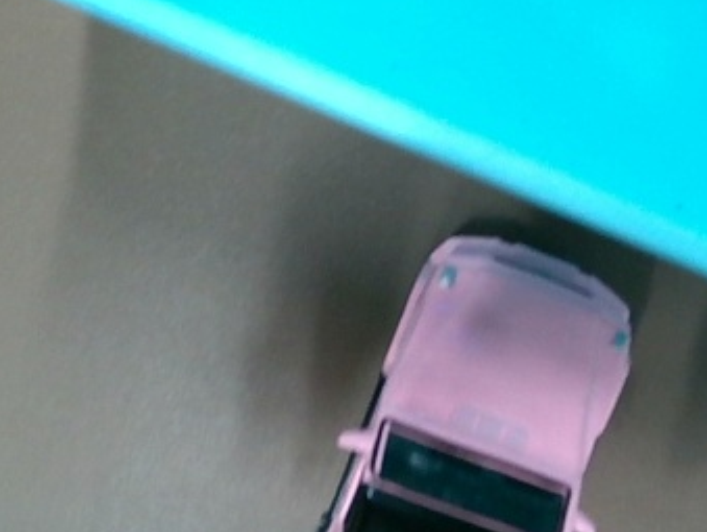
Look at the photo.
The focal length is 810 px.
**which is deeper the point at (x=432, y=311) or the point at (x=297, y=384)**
point at (x=297, y=384)

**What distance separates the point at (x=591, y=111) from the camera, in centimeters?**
18.4

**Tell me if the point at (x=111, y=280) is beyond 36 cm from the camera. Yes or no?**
No.

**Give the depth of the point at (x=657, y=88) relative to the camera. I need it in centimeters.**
18.1

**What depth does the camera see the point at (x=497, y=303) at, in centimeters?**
16.5

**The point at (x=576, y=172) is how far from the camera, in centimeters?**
18.6

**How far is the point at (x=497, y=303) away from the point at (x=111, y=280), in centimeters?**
9.5

